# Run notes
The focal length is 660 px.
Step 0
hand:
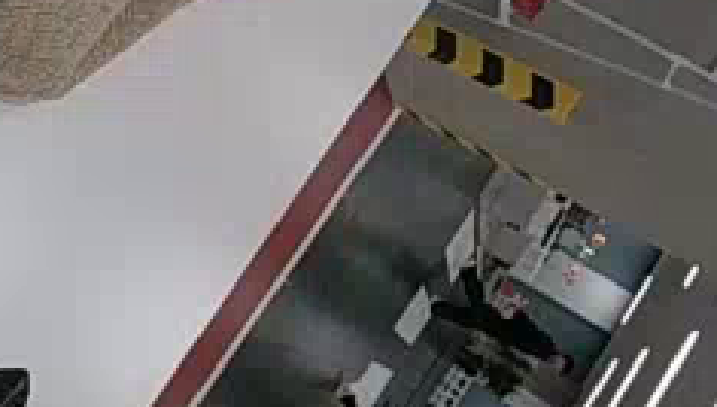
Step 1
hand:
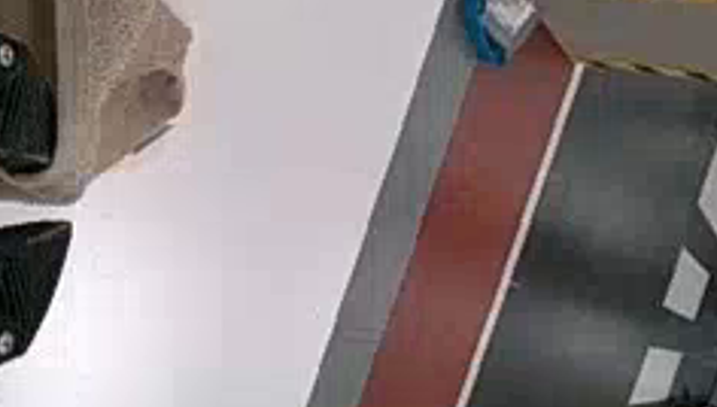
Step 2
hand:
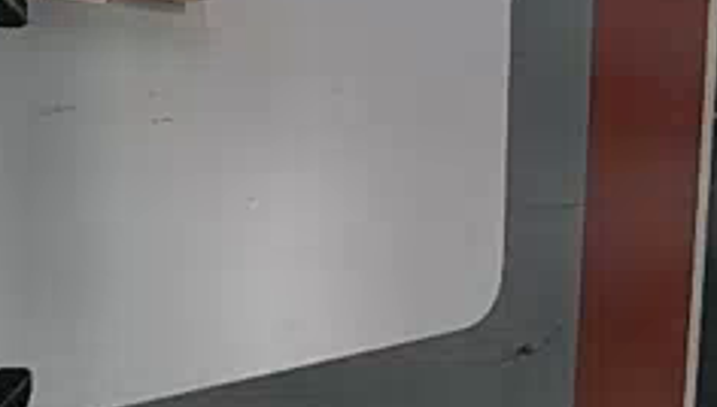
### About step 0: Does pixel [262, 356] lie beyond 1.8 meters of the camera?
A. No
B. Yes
B.

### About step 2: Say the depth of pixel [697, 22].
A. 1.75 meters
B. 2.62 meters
B.

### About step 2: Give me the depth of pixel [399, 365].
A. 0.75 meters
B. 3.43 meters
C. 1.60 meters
C.

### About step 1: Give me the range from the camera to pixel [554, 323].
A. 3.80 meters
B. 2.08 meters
A.

